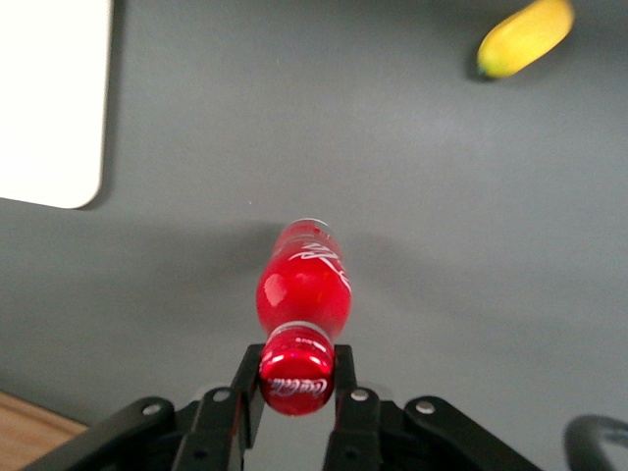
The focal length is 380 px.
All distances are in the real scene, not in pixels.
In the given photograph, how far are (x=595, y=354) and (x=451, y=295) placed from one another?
0.645 feet

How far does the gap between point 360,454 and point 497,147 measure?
391 mm

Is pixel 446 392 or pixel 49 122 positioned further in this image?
pixel 446 392

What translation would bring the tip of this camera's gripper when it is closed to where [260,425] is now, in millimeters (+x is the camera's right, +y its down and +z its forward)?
(-60, 174, 296)

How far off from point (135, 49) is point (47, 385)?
384 millimetres

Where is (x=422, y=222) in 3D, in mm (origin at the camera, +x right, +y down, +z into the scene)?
(112, -15, 409)

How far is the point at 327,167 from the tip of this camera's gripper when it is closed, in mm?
269

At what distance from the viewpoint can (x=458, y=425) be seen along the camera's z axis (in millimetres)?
93

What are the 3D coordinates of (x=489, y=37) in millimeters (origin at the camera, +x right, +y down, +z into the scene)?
(160, -186, 351)

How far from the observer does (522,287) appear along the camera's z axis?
0.43m

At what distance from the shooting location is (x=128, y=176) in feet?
1.27

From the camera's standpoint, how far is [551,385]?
455 mm

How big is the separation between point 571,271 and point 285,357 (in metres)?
0.42

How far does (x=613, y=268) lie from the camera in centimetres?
42.7

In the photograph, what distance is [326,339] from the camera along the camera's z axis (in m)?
0.14

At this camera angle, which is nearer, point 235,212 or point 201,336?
point 235,212

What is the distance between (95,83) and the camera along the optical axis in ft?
1.20

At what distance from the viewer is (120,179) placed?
388 millimetres

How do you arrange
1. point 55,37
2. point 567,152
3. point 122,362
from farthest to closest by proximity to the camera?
point 122,362, point 567,152, point 55,37

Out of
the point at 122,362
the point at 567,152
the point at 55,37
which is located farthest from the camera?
the point at 122,362

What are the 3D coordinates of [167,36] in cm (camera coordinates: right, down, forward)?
(-14.6, -19.3, 36.2)

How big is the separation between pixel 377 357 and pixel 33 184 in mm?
413

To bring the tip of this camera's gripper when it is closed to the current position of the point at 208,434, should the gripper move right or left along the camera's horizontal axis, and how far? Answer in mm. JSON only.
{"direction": "left", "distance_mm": 17}

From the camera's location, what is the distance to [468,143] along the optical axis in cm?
39.4

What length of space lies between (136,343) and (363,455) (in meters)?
0.42

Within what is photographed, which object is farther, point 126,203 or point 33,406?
point 33,406

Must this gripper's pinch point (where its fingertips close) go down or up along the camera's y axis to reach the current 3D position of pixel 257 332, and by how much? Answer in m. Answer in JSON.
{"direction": "down", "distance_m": 0.055}
